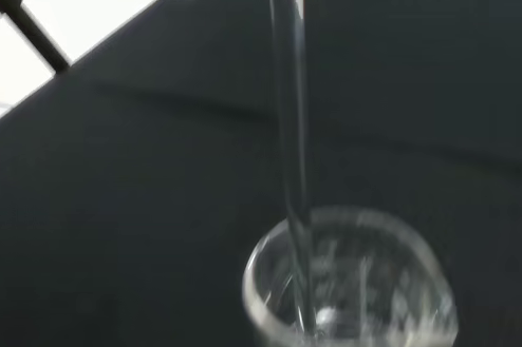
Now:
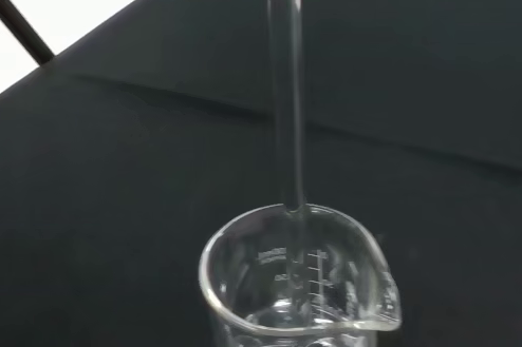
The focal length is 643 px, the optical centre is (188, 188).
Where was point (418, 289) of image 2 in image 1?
[459, 299]
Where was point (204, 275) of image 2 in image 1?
[248, 288]
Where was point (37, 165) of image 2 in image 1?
[57, 174]
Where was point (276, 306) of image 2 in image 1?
[320, 317]
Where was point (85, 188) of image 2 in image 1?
[106, 197]
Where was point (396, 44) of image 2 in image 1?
[419, 48]
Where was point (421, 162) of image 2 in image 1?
[452, 168]
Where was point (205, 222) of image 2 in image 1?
[232, 231]
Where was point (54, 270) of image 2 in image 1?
[78, 282]
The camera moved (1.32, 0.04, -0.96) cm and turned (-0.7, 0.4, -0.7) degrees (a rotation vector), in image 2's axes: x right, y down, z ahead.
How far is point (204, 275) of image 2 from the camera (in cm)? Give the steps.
Same point in image 1: (248, 288)
Lens distortion: small
With the camera's turn undone = (248, 288) rotated by (0.7, -0.4, 0.7) degrees = (242, 281)
Parallax in x = 242 - 204 = 38 px
Pixels from centre = 242 - 188 = 54 px
Depth = (focal length × move right - pixels from centre × move ahead) / parallax = (643 × 1.32 - 54 × (-0.96)) / 38 = (848.76 - (-51.84)) / 38 = 900.6 / 38 = 23.7 cm
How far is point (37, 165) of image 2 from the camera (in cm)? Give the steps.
Same point in image 1: (57, 174)
Lens distortion: small
With the camera's turn undone = (57, 174) rotated by (0.7, -0.4, 0.7) degrees = (52, 164)
Parallax in x = 52 - 37 = 15 px
Pixels from centre = 52 - 188 = -136 px
Depth = (focal length × move right - pixels from centre × move ahead) / parallax = (643 × 1.32 - (-136) × (-0.96)) / 15 = (848.76 - 130.56) / 15 = 718.2 / 15 = 47.9 cm
